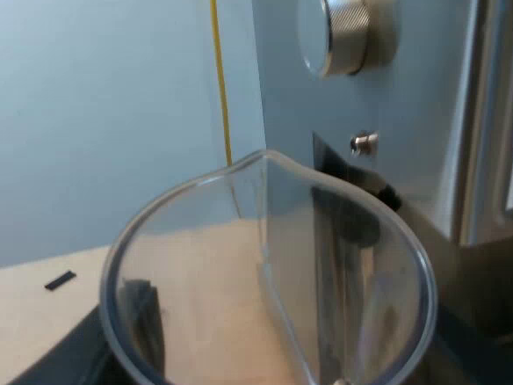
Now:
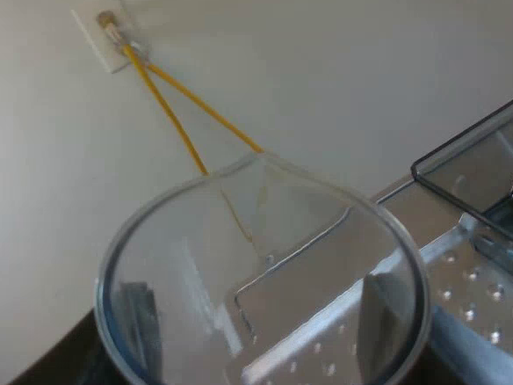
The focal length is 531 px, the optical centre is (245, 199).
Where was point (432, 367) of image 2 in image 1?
on the gripper
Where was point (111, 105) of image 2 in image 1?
out of view
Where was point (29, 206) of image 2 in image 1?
[29, 0]
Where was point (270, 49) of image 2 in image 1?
out of view
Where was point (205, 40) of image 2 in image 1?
out of view
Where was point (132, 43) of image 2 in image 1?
out of view
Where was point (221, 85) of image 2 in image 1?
out of view
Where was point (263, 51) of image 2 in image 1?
out of view
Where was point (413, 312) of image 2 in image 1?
on the gripper
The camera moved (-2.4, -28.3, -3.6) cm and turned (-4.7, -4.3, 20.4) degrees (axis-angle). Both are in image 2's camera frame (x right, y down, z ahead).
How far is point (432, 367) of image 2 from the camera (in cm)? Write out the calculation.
Same point in image 1: it moves with the camera, so can't triangulate
Estimated depth ≈ 8.2 cm
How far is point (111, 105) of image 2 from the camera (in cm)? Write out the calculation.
Same point in image 1: out of view, so can't triangulate
Estimated depth ≈ 92.8 cm
